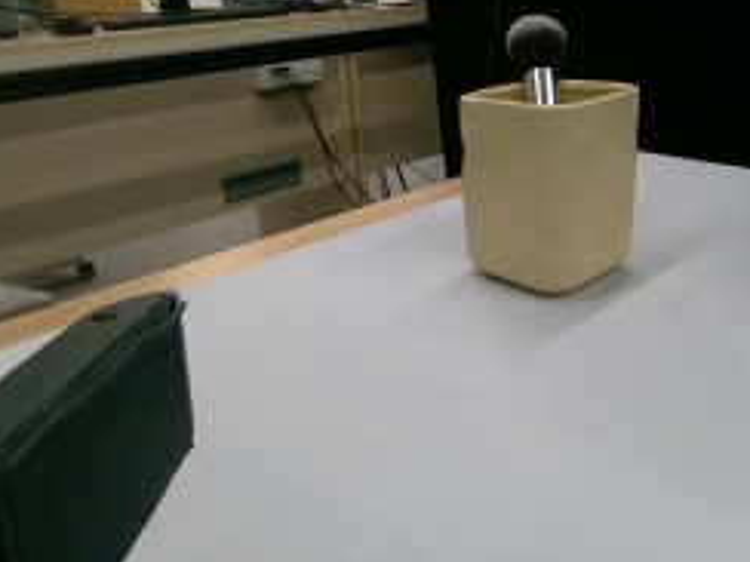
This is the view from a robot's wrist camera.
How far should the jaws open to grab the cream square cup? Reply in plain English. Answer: About 9.7 centimeters, judging by the image.
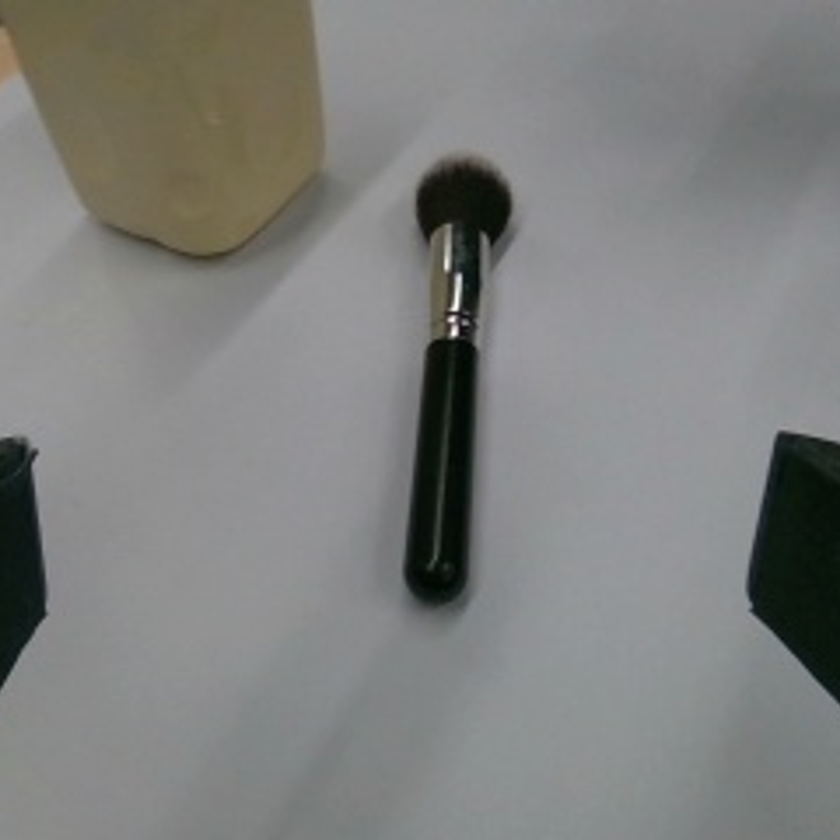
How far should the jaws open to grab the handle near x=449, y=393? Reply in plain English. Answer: About 1.5 centimeters, judging by the image.
